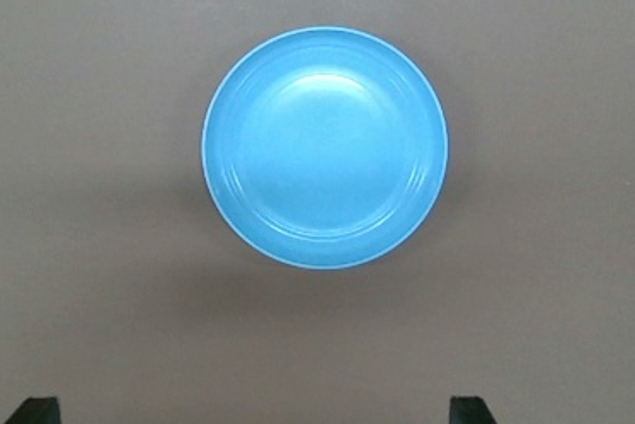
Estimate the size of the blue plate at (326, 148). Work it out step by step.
True size ≈ 20.0 cm
Opposite edges: (201, 148), (448, 148)
Apparent size = 448 − 201 = 247 px
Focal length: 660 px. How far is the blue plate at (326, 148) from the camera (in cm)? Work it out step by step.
Depth = focal length × true size ÷ apparent size = 660 × 20.0 ÷ 247 = 53.4 cm
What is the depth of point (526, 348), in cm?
58.8
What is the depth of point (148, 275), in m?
0.573
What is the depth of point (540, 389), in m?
0.594
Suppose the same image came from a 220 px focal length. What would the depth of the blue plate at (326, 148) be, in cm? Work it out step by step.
Depth = focal length × true size ÷ apparent size = 220 × 20.0 ÷ 247 = 17.8 cm
